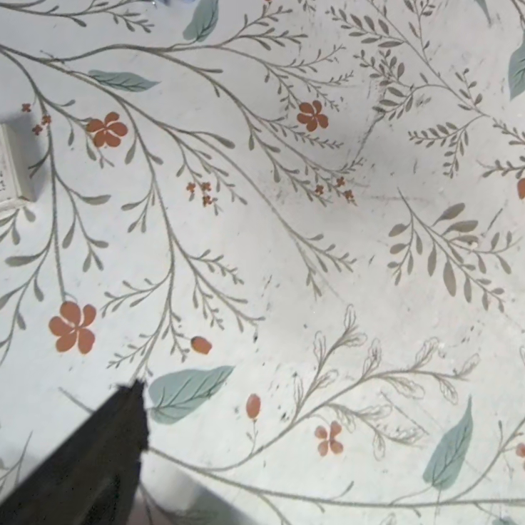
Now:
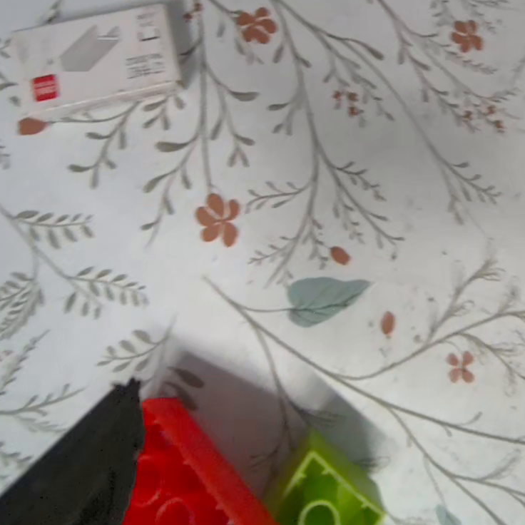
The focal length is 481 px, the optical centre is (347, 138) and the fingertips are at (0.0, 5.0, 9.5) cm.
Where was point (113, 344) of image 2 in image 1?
out of view
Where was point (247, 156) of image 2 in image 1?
[102, 259]
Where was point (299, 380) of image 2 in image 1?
[165, 481]
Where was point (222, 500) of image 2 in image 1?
out of view
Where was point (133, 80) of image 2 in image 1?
out of view
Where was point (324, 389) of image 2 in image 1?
[192, 486]
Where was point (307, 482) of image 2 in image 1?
out of view
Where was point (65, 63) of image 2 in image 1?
out of view
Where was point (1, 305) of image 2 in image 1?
out of view
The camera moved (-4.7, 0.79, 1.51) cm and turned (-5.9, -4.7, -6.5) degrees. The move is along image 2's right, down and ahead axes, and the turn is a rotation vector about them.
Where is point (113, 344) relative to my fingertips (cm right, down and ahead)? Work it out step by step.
In image 1: out of view, so can't triangulate
Estimated depth ≈ 17.8 cm
Right of the camera ≈ -8.7 cm
Down from the camera ≈ 7.2 cm
Offset = (right, down, depth) - fingertips = (-8.7, 7.2, 17.8) - (0.0, 5.0, 9.5) = (-8.7, 2.2, 8.3) cm
Would closing now pinch that exact spot? no
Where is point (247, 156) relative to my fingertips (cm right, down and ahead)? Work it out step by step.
In image 1: (102, 259)
Lens distortion: small
With the camera's turn undone = (102, 259) rotated by (5.9, 4.7, 6.5) degrees = (145, 179)
Disparity in x = 145 - 247 = -102 px
Pixels from centre = 145 - 347 = -202 px
Depth = (focal length · move right - pixels from centre · move ahead) / disparity = (481 · (-4.7) - (-202) · 1.51) / (-102) = (-2260.7 - (-305.02)) / (-102) = -1955.68 / (-102) = 19.2 cm
Right of the camera = (x - centre x) · depth / focal length = (247 - 347) · 19.2 / 481 = -4.0 cm
Down from the camera = (y - centre y) · depth / focal length = (156 - 138) · 19.2 / 481 = 0.7 cm
Offset = (right, down, depth) - fingertips = (-4.0, 0.7, 19.2) - (0.0, 5.0, 9.5) = (-4.0, -4.3, 9.7) cm
Would closing now pinch that exact spot? no
